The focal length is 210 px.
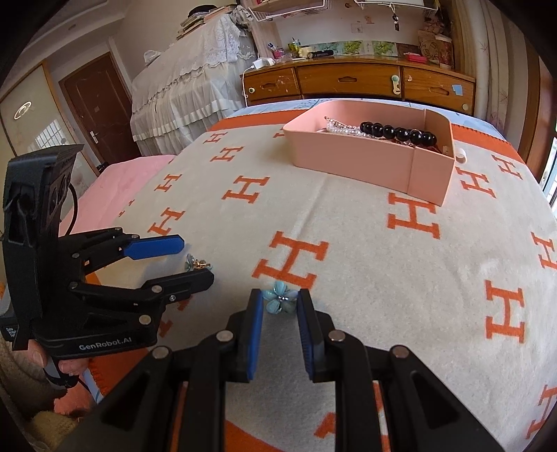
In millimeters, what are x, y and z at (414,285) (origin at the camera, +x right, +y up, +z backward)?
(89, -30, -118)

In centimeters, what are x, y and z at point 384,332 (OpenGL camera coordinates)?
(6.2, -5.5, -10.6)

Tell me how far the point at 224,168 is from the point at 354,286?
240 mm

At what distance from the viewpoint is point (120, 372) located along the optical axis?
12.0 centimetres

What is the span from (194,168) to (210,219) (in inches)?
6.14

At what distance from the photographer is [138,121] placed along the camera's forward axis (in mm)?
1524

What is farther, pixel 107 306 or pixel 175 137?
pixel 175 137

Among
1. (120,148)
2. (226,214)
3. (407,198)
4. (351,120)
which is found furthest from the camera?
(120,148)

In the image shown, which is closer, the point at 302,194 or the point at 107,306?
the point at 107,306

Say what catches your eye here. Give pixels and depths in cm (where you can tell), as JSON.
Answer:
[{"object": "pink sheet", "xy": [115, 188], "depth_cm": 83.9}, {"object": "black bead bracelet", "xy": [397, 134]}, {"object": "wooden drawer desk", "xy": [348, 82], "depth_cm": 73.1}, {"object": "pink tray", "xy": [348, 163], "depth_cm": 18.9}]

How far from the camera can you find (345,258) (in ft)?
0.48

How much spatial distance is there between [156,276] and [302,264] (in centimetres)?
14.2

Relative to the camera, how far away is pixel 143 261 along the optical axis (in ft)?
0.66

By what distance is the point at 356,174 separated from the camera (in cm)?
19.2

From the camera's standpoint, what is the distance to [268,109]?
0.44m

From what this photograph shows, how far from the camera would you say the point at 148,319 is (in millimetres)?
94

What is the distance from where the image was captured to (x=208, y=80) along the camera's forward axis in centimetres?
95.2

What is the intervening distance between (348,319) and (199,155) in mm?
361
